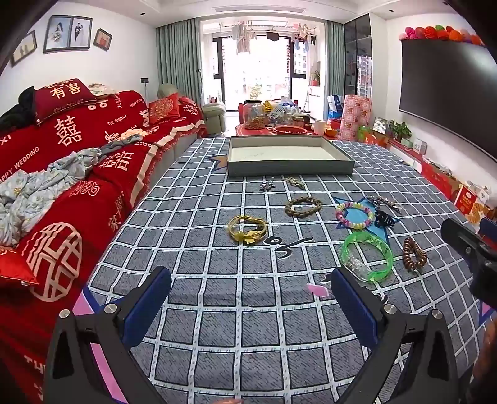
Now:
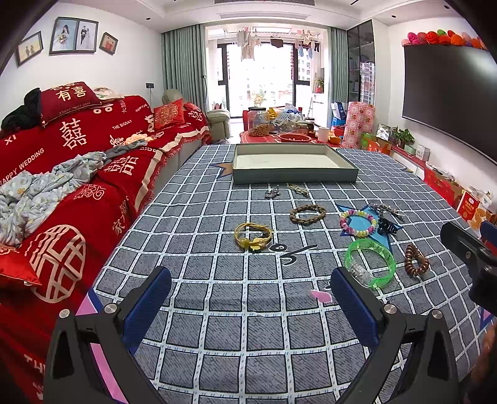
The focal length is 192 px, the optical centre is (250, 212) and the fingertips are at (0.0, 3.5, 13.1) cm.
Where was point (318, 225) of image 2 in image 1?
[314, 218]
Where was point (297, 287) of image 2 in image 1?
[292, 281]
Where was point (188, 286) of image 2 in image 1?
[182, 281]
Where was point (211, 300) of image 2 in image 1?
[204, 295]
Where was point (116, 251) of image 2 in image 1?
[110, 247]
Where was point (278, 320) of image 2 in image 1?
[273, 315]
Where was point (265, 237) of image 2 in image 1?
[260, 230]
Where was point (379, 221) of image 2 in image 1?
[376, 213]
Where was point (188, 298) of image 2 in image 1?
[181, 293]
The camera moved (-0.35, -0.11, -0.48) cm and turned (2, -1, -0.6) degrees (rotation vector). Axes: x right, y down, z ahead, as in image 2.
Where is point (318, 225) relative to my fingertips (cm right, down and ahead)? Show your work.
Match in image 1: (314, 218)
Lens distortion: small
Corrected for the turn = (314, 218) rotated by (-2, 1, 0.6) degrees = (318, 225)
Disparity in x = 318 - 318 = 0 px, too small to triangulate
Estimated depth ≈ 28.5 cm
Right of the camera ≈ 10.5 cm
Down from the camera ≈ 2.0 cm
From the fingertips = (right, down, depth) - fingertips = (10.5, 2.0, 28.5) - (0.0, 3.5, 13.1) = (10.5, -1.5, 15.4) cm
Between the fingers? no
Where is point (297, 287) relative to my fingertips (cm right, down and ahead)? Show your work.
Match in image 1: (292, 281)
Lens distortion: small
Corrected for the turn = (292, 281) rotated by (-2, 1, 0.6) degrees = (295, 289)
Disparity in x = 295 - 297 = -2 px, too small to triangulate
Estimated depth ≈ 19.7 cm
Right of the camera ≈ 5.2 cm
Down from the camera ≈ 8.3 cm
From the fingertips = (right, down, depth) - fingertips = (5.2, 8.3, 19.7) - (0.0, 3.5, 13.1) = (5.2, 4.8, 6.6) cm
Between the fingers? no
